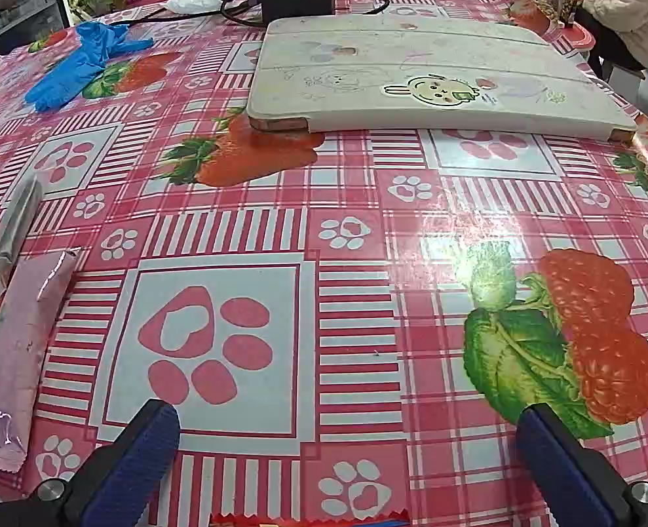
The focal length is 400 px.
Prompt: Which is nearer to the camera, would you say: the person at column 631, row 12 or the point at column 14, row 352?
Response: The point at column 14, row 352

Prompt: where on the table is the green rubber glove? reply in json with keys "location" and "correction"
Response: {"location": "far left side of the table, near the back", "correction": "the glove is blue, not green"}

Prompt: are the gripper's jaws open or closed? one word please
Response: open

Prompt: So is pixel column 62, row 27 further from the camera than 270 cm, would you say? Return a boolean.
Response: False

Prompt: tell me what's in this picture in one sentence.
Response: a gripper's two fingers reach over a table with a pink and white paw print and fruit patterned cover, with a flat whitish item, a glove and some packets lying around the edges.

